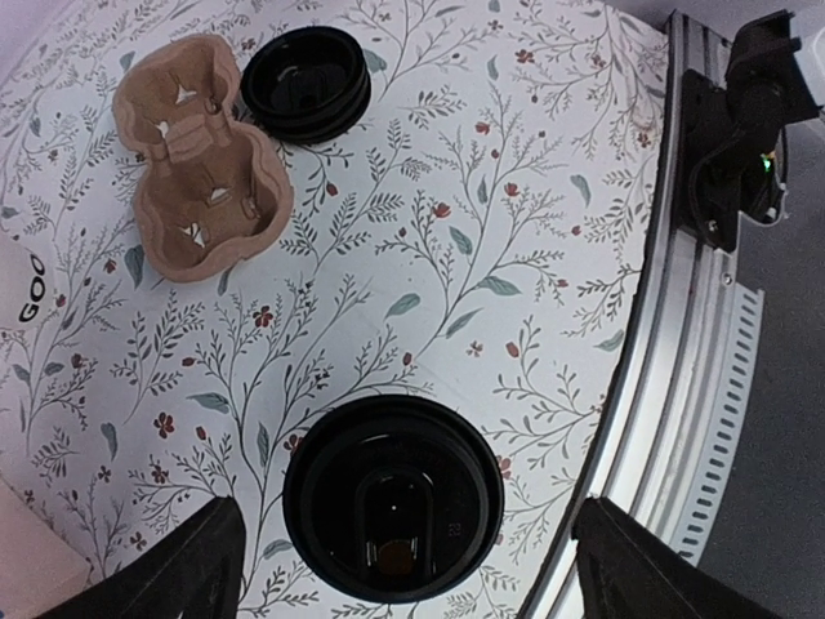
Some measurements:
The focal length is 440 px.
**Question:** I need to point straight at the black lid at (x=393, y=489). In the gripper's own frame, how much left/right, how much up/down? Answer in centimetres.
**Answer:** Left: 0.6 centimetres; down: 3.7 centimetres.

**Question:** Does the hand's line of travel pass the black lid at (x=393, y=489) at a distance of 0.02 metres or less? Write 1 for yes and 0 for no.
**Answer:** 0

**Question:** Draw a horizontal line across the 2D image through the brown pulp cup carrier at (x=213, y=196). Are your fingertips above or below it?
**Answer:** Below.

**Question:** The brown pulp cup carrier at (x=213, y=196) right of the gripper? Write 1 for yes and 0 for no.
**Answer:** 0

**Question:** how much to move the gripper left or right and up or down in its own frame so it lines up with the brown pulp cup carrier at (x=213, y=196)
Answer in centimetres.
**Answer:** Left: 14.6 centimetres; up: 3.0 centimetres.

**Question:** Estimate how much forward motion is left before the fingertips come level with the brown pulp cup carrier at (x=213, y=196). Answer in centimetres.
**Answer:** 24.1 centimetres.

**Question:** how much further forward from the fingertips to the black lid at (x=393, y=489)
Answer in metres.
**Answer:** 0.043 metres.

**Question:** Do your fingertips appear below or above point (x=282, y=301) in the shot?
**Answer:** Below.

